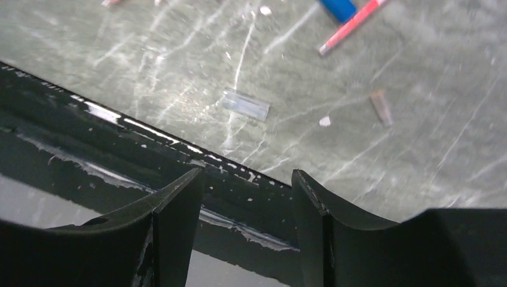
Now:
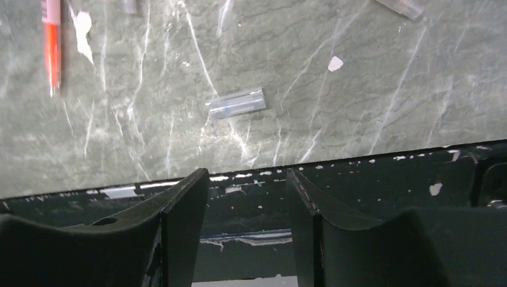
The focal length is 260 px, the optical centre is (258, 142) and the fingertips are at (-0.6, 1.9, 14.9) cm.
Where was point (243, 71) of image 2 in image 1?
[264, 87]
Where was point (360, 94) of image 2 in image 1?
[328, 150]
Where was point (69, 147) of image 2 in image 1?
[83, 51]
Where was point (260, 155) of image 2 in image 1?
[237, 151]
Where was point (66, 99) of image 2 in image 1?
[112, 15]
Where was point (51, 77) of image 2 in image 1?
out of view
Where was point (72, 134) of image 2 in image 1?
[94, 42]
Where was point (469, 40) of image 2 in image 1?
[405, 157]
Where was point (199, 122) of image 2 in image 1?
[209, 101]
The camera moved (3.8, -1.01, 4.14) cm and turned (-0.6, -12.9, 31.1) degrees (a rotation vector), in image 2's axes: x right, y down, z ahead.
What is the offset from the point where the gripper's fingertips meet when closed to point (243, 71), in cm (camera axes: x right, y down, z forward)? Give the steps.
Same point in image 1: (264, 87)
Lens distortion: small
Without the rotation = (264, 87) rotated by (0.6, 12.9, -31.1) degrees = (290, 72)
Parallax in x = 290 - 243 = 47 px
Pixels from centre = 290 - 258 = 32 px
Depth = (focal length * move right - pixels from centre * move ahead) / parallax = (260 * 3.8 - 32 * 4.14) / 47 = (988 - 132.48) / 47 = 855.52 / 47 = 18.2 cm
Right of the camera = (x - centre x) * depth / focal length = (243 - 258) * 18.2 / 260 = -1.1 cm
Down from the camera = (y - centre y) * depth / focal length = (71 - 142) * 18.2 / 260 = -5.0 cm
From the fingertips = (right, down, depth) - fingertips = (-1.1, -5.0, 18.2) - (-0.6, 1.9, 14.9) = (-0.5, -6.9, 3.3) cm
Between the fingers? no
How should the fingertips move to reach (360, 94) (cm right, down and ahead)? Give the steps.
Same point in image 1: (328, 150)
Lens distortion: small
Without the rotation = (328, 150) rotated by (0.6, 12.9, -31.1) degrees = (386, 91)
Parallax in x = 386 - 360 = 26 px
Pixels from centre = 386 - 258 = 128 px
Depth = (focal length * move right - pixels from centre * move ahead) / parallax = (260 * 3.8 - 128 * 4.14) / 26 = (988 - 529.92) / 26 = 458.08 / 26 = 17.6 cm
Right of the camera = (x - centre x) * depth / focal length = (360 - 258) * 17.6 / 260 = 6.9 cm
Down from the camera = (y - centre y) * depth / focal length = (94 - 142) * 17.6 / 260 = -3.2 cm
From the fingertips = (right, down, depth) - fingertips = (6.9, -3.2, 17.6) - (-0.6, 1.9, 14.9) = (7.5, -5.1, 2.7) cm
Between the fingers? no
